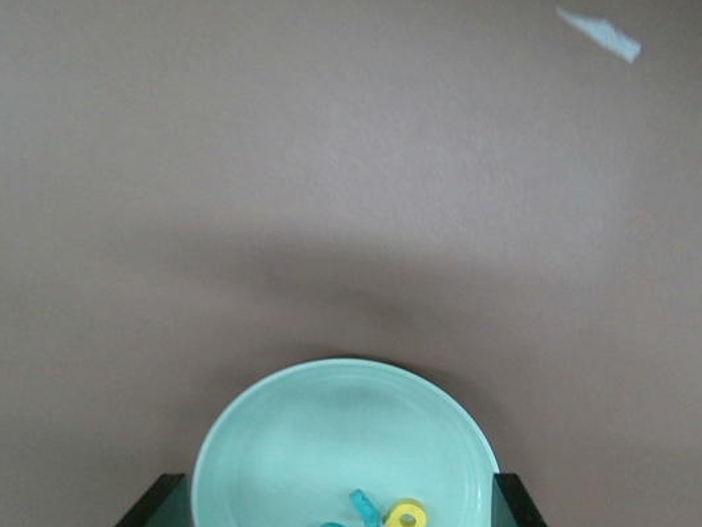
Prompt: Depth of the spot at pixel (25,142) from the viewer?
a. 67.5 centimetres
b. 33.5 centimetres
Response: b

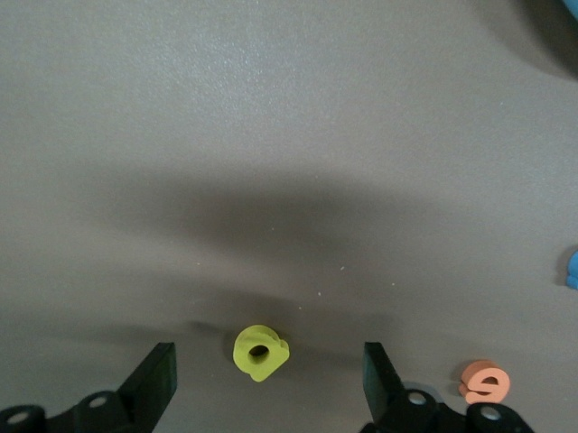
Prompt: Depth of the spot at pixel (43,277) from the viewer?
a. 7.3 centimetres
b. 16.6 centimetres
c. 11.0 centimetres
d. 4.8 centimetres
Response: b

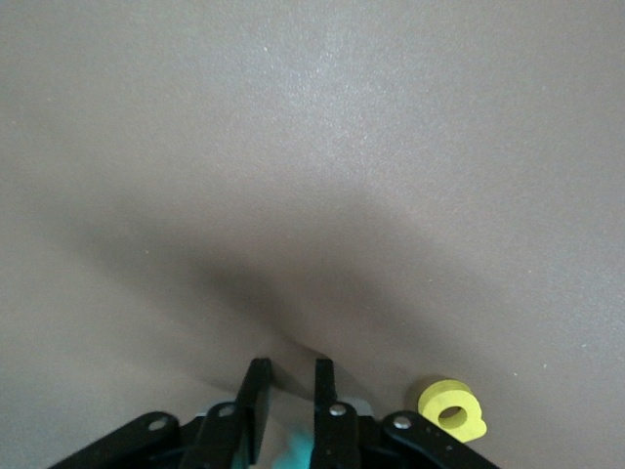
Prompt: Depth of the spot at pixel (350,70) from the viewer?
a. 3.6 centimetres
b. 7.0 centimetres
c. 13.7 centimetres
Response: c

